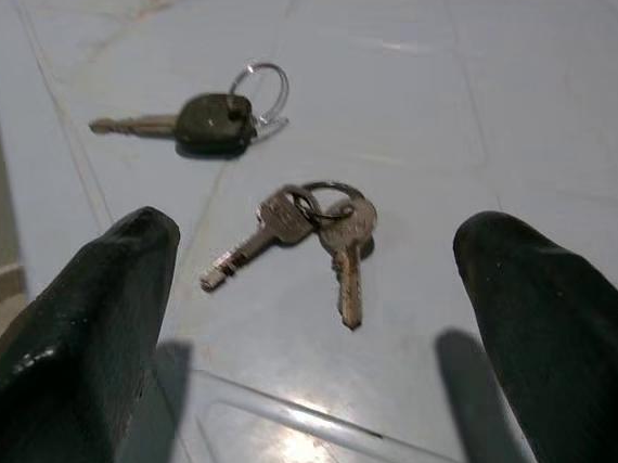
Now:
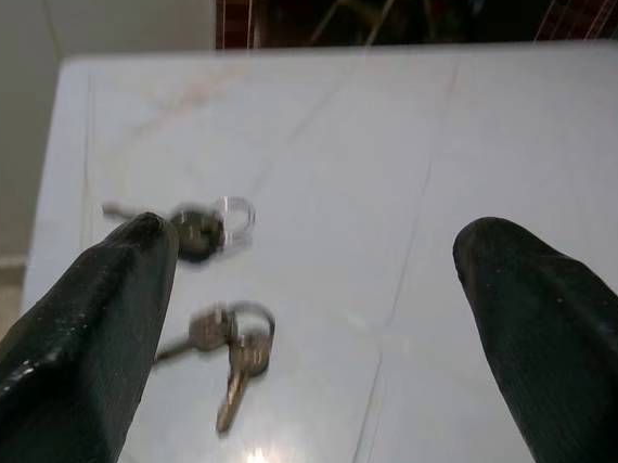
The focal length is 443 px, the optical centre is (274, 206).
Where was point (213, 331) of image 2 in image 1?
[292, 218]
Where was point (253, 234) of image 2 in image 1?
[287, 114]
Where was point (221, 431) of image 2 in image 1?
[353, 325]
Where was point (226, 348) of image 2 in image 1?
[313, 237]
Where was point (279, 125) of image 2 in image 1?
[264, 11]
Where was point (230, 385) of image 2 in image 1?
[340, 274]
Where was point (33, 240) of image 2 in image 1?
[11, 176]
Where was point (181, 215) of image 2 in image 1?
[196, 104]
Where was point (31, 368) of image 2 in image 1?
on the gripper
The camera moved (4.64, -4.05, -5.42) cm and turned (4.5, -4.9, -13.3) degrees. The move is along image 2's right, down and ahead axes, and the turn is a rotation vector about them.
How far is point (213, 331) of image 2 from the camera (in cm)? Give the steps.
In image 1: (292, 218)
Lens distortion: small
With the camera's turn undone = (292, 218) rotated by (-4.5, 4.9, 13.3) degrees = (323, 261)
Parallax in x = 323 - 213 = 110 px
Pixels from centre = 323 - 274 = 49 px
Depth = (focal length * move right - pixels from centre * move ahead) / parallax = (443 * 4.64 - 49 * (-5.42)) / 110 = (2055.52 - (-265.58)) / 110 = 2321.1 / 110 = 21.1 cm
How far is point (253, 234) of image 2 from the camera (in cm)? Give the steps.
In image 1: (287, 114)
Lens distortion: small
With the camera's turn undone = (287, 114) rotated by (-4.5, 4.9, 13.3) degrees = (341, 159)
Parallax in x = 341 - 253 = 88 px
Pixels from centre = 341 - 274 = 67 px
Depth = (focal length * move right - pixels from centre * move ahead) / parallax = (443 * 4.64 - 67 * (-5.42)) / 88 = (2055.52 - (-363.14)) / 88 = 2418.66 / 88 = 27.5 cm
